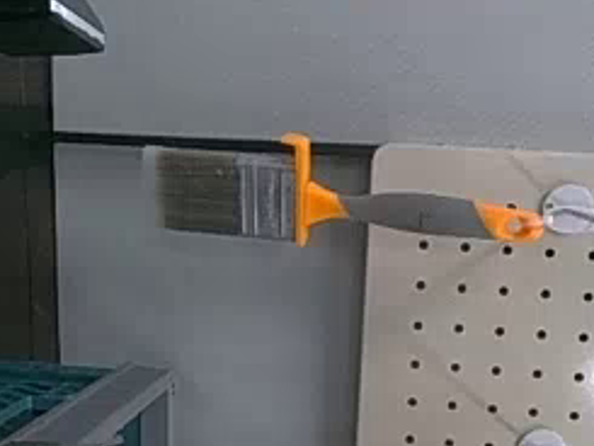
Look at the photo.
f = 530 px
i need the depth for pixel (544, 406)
Depth: 349mm.
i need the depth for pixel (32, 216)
Depth: 428mm.
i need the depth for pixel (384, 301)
Depth: 369mm.
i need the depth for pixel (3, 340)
Depth: 407mm.
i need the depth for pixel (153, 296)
Depth: 439mm.
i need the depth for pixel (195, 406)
Depth: 440mm.
